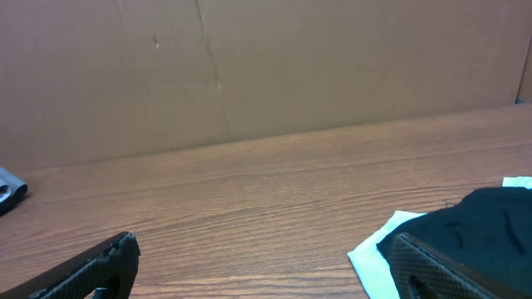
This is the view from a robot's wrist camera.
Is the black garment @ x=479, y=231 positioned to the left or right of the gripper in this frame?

right

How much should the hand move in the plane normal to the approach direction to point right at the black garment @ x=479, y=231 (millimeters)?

right by 237 / down by 135

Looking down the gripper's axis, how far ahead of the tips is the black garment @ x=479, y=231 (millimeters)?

161

